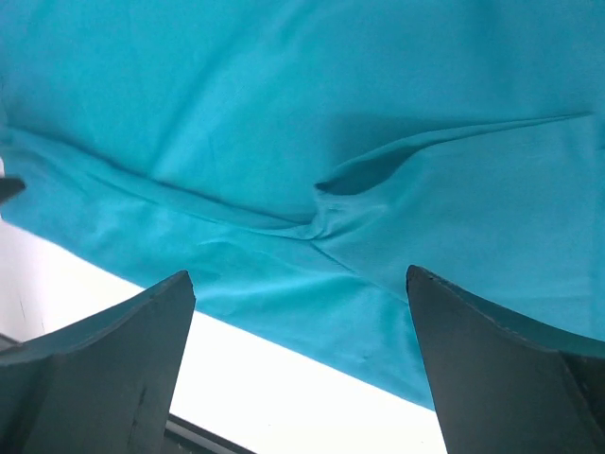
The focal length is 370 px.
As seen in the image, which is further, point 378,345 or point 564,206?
point 378,345

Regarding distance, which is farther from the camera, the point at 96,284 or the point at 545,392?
the point at 96,284

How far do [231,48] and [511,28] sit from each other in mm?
175

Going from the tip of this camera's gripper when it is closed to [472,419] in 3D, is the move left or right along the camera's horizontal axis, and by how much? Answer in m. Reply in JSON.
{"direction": "right", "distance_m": 0.045}

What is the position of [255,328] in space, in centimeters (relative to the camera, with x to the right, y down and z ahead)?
(-4.0, 8.0, 30.7)

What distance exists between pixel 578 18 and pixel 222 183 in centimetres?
23.1

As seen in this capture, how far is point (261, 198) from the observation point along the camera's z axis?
0.888 ft

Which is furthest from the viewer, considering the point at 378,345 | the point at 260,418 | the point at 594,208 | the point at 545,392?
the point at 260,418

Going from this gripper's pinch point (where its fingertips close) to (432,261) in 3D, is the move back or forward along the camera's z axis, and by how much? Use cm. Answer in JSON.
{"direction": "forward", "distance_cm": 8.0}

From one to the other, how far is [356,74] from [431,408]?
0.225 m

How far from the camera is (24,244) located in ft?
1.477

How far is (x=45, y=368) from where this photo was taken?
2.50 inches

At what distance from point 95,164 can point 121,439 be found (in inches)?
12.29

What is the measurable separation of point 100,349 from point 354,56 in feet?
0.682

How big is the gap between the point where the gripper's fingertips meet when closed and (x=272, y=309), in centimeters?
15.3

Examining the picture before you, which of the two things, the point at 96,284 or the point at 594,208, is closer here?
the point at 594,208

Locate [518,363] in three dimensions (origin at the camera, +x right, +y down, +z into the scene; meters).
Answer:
(0.043, 0.026, 0.072)

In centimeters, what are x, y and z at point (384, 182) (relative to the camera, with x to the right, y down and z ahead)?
(5.1, -3.2, 22.7)

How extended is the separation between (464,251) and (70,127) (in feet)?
1.203

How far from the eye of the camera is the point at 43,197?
0.391 meters

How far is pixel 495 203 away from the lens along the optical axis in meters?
0.206

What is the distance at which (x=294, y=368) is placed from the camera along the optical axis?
1.012 feet

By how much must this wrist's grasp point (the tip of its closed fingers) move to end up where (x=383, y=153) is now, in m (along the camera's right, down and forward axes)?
(0.050, -0.066, 0.073)

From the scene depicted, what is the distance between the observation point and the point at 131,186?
0.317 m

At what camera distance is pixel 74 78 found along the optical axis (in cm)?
33.3

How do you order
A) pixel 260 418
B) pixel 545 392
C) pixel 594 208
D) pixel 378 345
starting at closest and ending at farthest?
pixel 545 392, pixel 594 208, pixel 378 345, pixel 260 418

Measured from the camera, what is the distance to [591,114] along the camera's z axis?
178 millimetres
